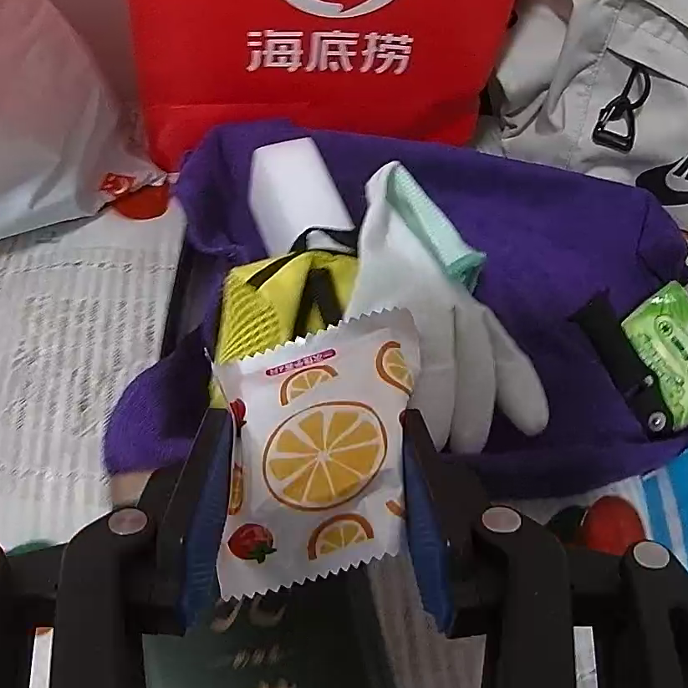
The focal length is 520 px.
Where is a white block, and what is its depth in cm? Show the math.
Pixel: (295, 190)
Endpoints: (250, 208), (332, 179)
Apparent span = √((332 - 250)² + (208 - 179)²) = 87 px
Real span ≈ 4.2 cm
Distance = focal length · real span / apparent span = 520 · 4.2 / 87 = 25.1 cm
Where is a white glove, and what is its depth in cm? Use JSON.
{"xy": [445, 315], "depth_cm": 21.2}
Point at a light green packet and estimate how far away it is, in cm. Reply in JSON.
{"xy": [684, 357], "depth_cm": 23.5}
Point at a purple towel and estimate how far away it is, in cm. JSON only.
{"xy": [554, 248], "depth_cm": 32.3}
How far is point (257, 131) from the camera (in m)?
0.30
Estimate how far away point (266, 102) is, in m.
0.30
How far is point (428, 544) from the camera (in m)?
0.08
